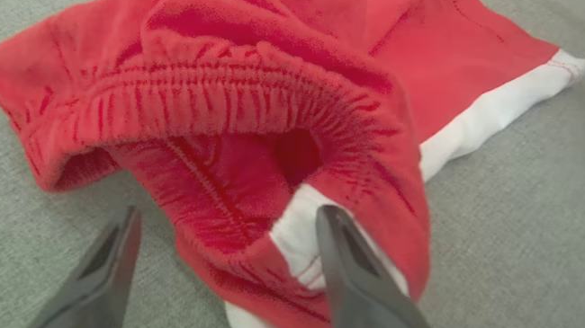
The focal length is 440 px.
Please tell me the depth of the point at (x=17, y=151) as seen from the camera. [cm] No need to be exact.
Approx. 15cm
Need to know the nearer one: the point at (x=417, y=18) or the point at (x=463, y=276).
The point at (x=463, y=276)
Which one's further back, the point at (x=567, y=102) or the point at (x=47, y=279)?
The point at (x=567, y=102)
